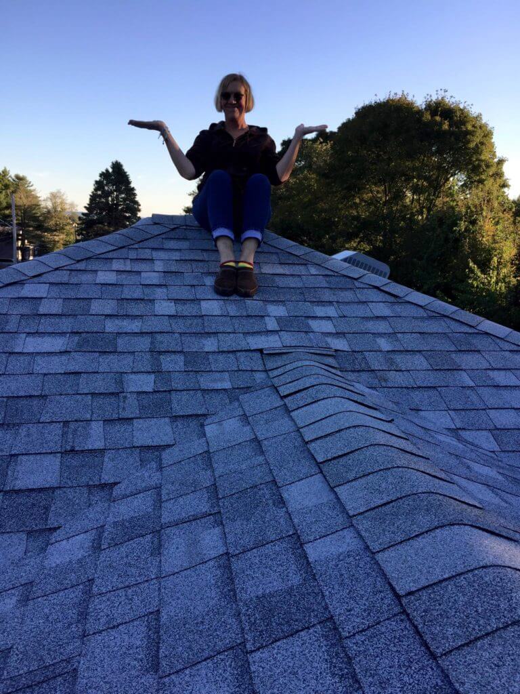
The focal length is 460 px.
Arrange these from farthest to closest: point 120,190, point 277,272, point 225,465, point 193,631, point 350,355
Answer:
point 120,190 → point 277,272 → point 350,355 → point 225,465 → point 193,631

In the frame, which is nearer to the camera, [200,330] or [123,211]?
[200,330]

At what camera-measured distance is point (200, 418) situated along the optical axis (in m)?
3.08

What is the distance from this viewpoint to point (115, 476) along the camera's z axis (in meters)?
2.73

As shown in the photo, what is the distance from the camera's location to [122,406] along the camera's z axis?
3082 mm

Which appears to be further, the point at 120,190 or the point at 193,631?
the point at 120,190

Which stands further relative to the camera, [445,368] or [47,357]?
[445,368]

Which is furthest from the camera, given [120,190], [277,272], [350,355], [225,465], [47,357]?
[120,190]

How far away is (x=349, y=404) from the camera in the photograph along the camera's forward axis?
2529 mm

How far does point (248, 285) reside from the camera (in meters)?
4.13

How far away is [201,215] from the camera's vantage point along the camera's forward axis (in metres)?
4.73

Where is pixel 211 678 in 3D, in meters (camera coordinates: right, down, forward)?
(-0.12, 0.85, 1.18)

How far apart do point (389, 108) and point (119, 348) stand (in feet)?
68.4

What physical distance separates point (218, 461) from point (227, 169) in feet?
10.4

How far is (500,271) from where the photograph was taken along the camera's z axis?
15836 millimetres

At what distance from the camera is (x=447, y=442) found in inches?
116

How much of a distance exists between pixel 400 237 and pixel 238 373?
18.8 meters

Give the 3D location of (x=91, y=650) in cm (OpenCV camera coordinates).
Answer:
(-51, 92, 140)

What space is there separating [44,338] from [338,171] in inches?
826

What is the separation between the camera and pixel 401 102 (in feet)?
66.2

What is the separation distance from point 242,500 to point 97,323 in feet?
7.21

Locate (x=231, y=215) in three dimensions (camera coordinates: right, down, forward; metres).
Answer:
(-0.27, -1.24, 4.38)

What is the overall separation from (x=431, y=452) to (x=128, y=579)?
5.21 feet
